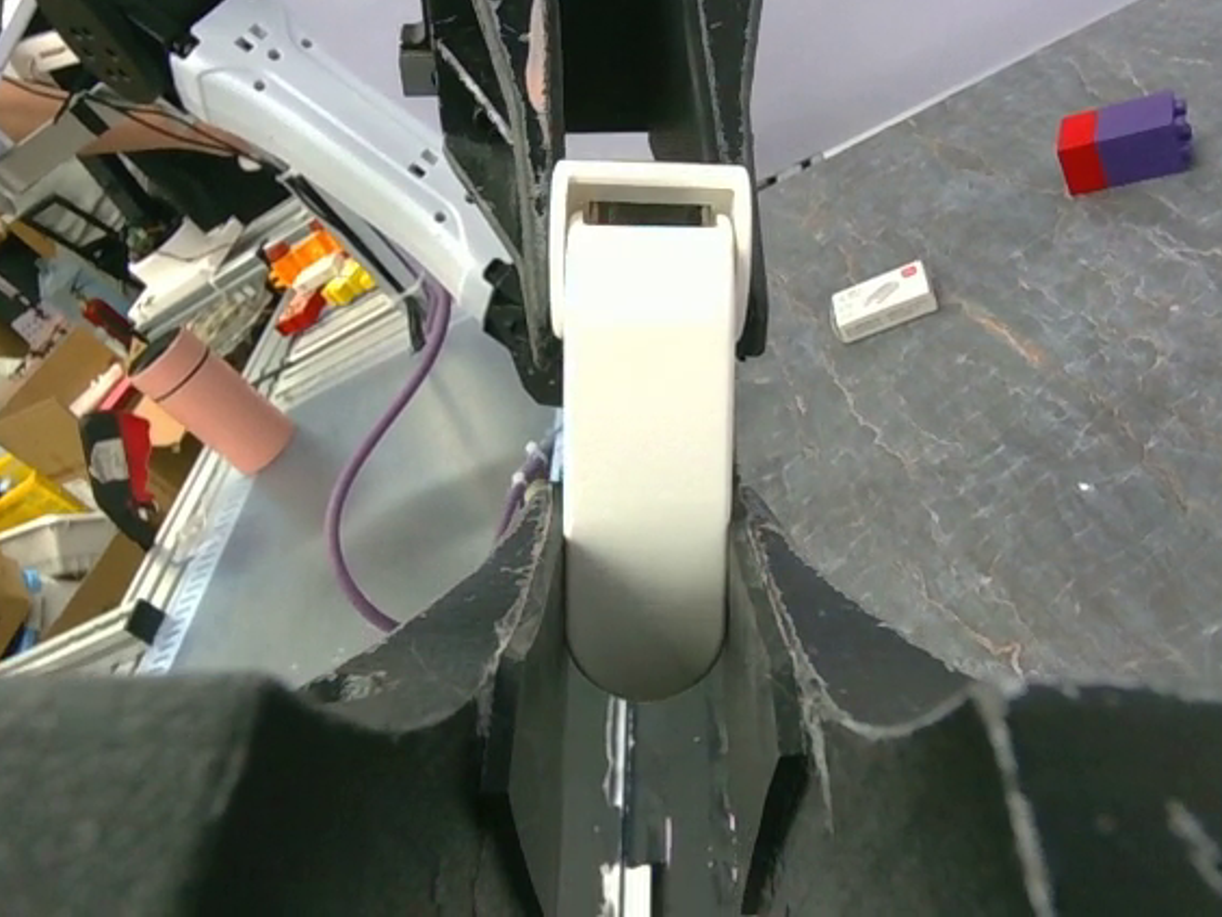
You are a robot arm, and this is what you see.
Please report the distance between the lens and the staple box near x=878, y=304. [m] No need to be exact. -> 0.52 m
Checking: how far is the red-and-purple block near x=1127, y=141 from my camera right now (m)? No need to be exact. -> 0.49 m
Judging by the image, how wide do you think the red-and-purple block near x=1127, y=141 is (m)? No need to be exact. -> 0.04 m
